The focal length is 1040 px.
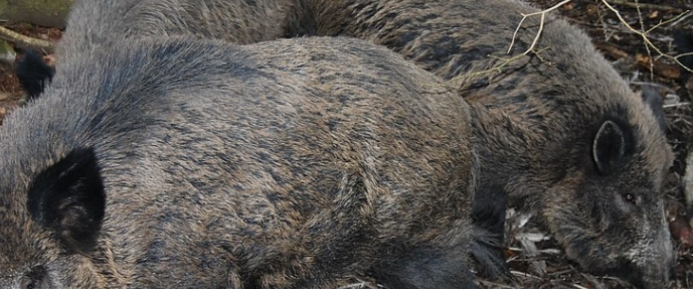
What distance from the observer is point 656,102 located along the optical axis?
5.87 m

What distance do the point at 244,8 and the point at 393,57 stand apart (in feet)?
4.97

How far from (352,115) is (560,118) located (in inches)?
62.0

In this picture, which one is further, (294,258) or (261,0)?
(261,0)

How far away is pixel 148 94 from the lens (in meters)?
3.93

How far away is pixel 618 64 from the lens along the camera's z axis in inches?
290

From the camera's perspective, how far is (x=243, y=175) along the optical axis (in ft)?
12.9

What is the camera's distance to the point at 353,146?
13.6ft

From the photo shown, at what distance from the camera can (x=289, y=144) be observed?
4.01 metres

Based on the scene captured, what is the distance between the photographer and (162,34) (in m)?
5.35

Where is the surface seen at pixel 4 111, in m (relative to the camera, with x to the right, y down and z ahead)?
(-2.01, -0.20, 6.16)

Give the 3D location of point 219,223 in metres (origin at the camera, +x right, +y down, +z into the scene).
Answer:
(-0.47, 0.29, 3.85)

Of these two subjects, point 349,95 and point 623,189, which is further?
point 623,189

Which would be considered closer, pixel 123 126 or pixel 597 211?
pixel 123 126

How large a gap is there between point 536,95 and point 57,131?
8.47 feet

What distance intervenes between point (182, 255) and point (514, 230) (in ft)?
9.44

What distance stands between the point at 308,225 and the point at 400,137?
53 cm

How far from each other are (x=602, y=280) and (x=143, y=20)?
2884 mm

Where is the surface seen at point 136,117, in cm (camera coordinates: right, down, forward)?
(-78, -10, 386)

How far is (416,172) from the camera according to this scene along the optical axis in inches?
169

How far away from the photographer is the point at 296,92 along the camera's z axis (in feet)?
13.5
